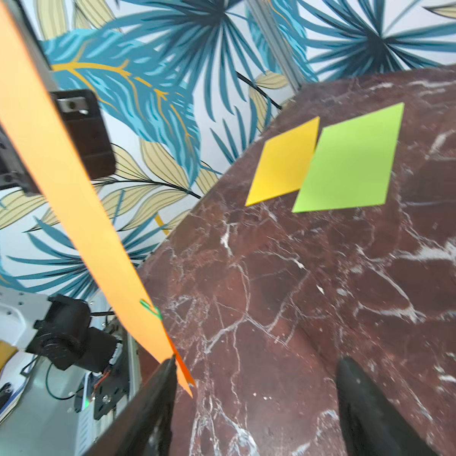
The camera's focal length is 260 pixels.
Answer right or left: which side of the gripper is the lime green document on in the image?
Right
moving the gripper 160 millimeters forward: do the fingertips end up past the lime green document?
No
